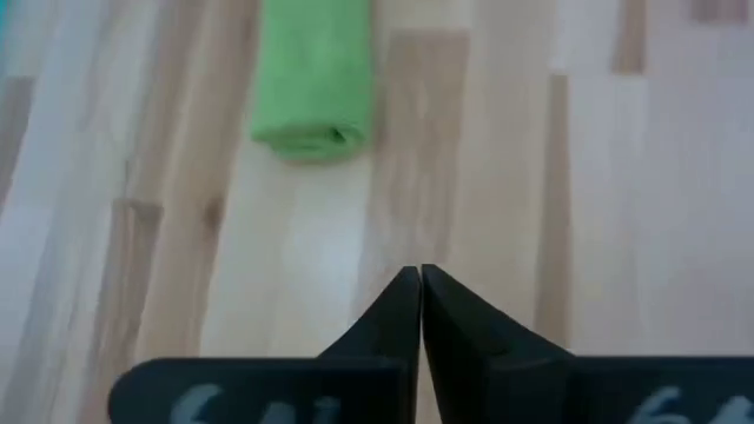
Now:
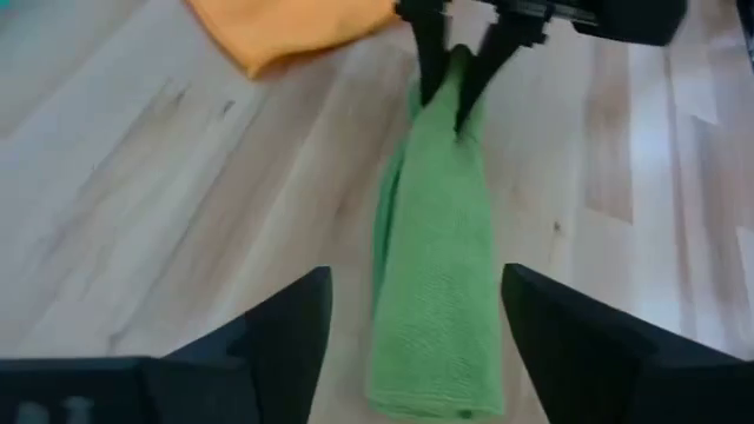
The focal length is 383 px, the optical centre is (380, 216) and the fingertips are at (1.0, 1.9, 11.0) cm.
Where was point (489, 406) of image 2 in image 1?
[352, 123]
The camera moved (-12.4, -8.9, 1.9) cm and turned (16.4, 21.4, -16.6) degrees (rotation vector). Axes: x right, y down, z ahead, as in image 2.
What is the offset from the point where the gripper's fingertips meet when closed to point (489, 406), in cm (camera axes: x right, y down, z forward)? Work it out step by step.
Same point in image 1: (352, 123)
Lens distortion: small
Corrected for the turn = (352, 123) rotated by (-16.4, -21.4, 16.6) degrees = (216, 205)
Shift in x = 216 − 489 = -273 px
Pixels from centre = 216 − 380 = -164 px
Depth = (focal length × move right − pixels from centre × move ahead) ÷ shift = (383 × (-12.4) − (-164) × 1.9) ÷ (-273) = (-4749.2 − (-311.6)) ÷ (-273) = -4437.6 ÷ (-273) = 16.3 cm
Right of the camera = (x − centre x) × depth ÷ focal length = (489 − 380) × 16.3 ÷ 383 = 4.6 cm
Down from the camera = (y − centre y) × depth ÷ focal length = (406 − 216) × 16.3 ÷ 383 = 8.1 cm
From the fingertips = (right, down, depth) − fingertips = (4.6, 8.1, 16.3) − (1.0, 1.9, 11.0) = (3.6, 6.2, 5.3) cm
Between the fingers? no
